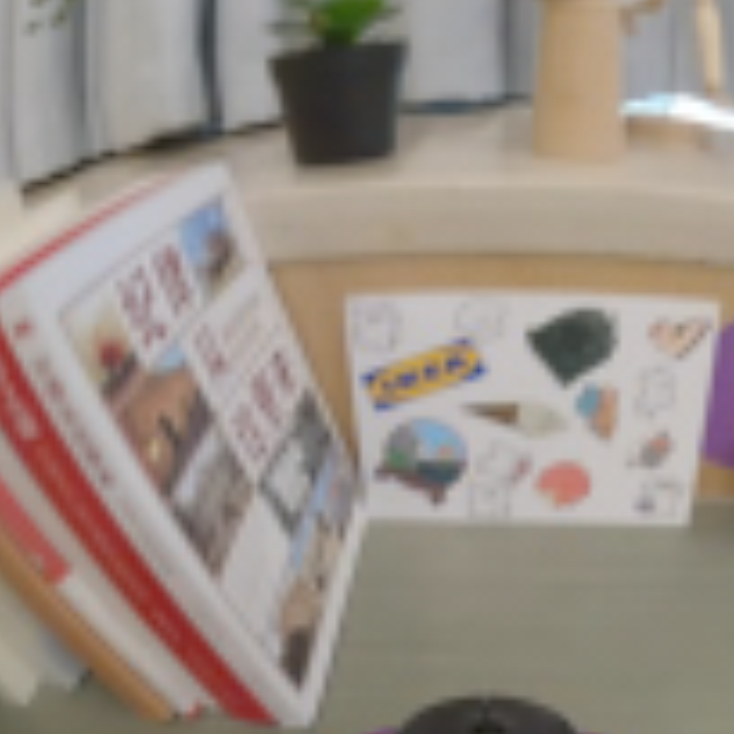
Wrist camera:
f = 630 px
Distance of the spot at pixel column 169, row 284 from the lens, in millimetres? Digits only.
262
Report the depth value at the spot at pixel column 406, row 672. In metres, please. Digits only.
0.304
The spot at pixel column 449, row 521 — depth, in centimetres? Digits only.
39.8
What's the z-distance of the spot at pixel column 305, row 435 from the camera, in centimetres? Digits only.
35.5
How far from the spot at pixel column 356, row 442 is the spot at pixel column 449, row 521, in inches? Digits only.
3.1
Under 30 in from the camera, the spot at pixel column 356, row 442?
yes
